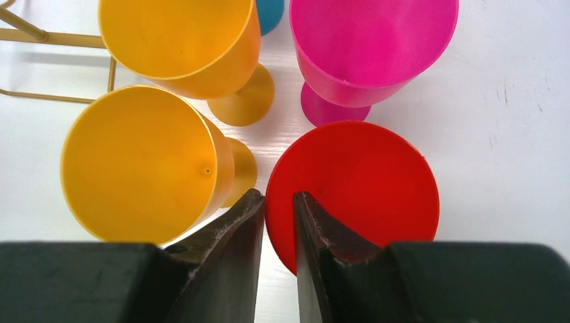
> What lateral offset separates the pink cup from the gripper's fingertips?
6.9cm to the right
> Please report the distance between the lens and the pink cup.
~21.8cm
